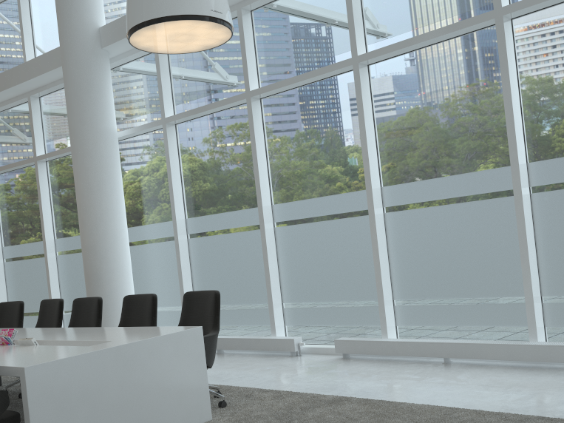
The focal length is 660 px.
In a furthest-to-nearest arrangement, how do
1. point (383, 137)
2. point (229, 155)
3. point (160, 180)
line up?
point (160, 180) → point (229, 155) → point (383, 137)

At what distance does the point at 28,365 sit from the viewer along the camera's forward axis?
3888 millimetres

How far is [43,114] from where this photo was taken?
11101 millimetres

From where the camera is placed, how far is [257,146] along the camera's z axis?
804cm

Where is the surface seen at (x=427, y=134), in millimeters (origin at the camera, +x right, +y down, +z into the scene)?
(1473, -778, 6687)

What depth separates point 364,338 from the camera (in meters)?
6.96

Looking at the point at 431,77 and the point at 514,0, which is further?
the point at 431,77

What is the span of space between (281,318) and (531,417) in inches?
163

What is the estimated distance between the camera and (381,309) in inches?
273

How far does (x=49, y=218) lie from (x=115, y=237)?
2557mm

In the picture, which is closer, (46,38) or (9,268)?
(46,38)

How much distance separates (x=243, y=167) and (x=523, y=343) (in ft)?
13.5

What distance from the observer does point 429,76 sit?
21.8 ft

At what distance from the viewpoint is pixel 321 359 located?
712 centimetres

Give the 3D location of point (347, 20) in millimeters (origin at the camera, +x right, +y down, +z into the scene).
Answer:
(700, -2030, 7096)

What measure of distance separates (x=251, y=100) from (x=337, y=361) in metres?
3.30

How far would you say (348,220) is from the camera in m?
7.36

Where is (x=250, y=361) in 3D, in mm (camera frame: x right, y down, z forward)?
(-356, 1726, 7442)

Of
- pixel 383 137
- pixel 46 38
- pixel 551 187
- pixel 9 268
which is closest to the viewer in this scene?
pixel 551 187

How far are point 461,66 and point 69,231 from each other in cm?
702

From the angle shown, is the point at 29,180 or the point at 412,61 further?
the point at 29,180

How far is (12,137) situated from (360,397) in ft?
28.9

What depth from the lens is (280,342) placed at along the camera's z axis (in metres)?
7.59
